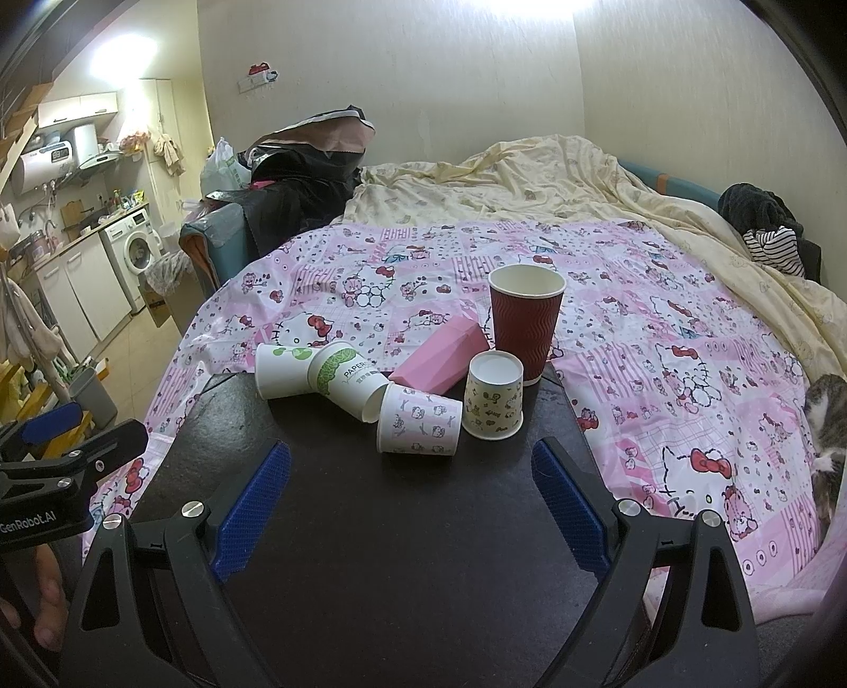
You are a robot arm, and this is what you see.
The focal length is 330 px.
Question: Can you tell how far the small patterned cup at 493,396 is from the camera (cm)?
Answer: 29.3

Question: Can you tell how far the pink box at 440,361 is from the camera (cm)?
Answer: 35.2

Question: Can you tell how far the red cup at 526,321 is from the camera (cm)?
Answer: 31.7

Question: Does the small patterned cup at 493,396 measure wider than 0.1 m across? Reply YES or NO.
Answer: NO

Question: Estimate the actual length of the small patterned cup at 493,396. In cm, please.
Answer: 9.2

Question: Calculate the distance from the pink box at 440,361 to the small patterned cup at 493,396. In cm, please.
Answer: 8.0

